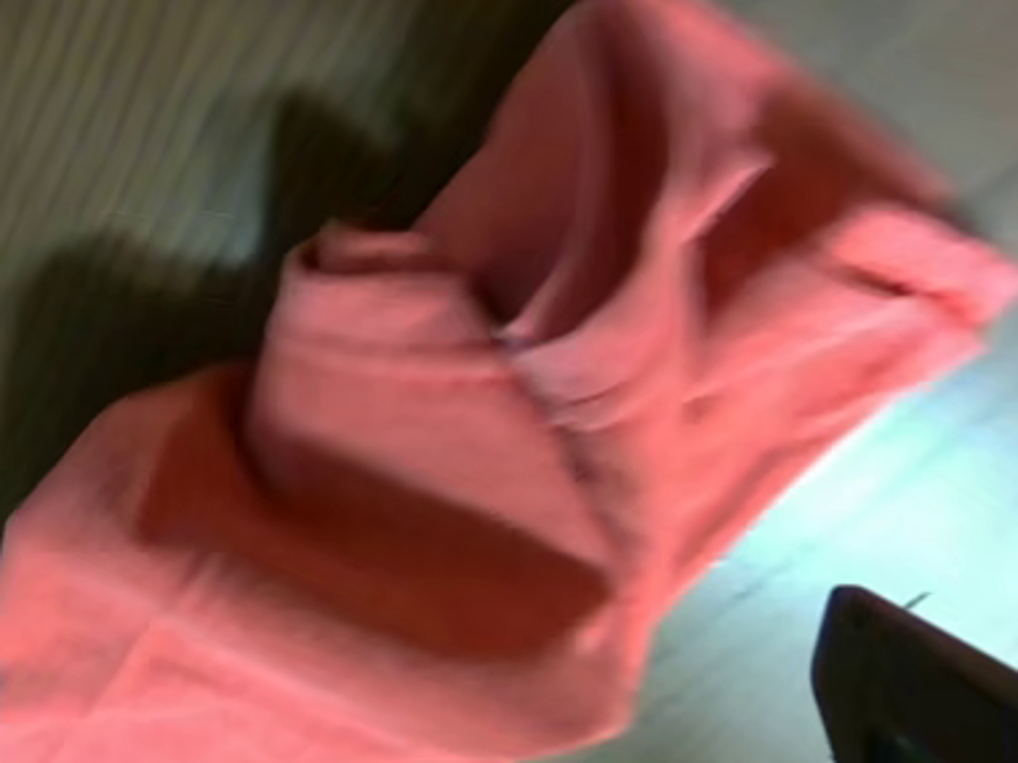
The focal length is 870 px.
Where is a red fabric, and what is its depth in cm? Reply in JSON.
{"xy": [361, 545], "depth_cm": 15.5}
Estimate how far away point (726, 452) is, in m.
0.182
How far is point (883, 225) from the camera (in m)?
0.153
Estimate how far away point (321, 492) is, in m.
0.159
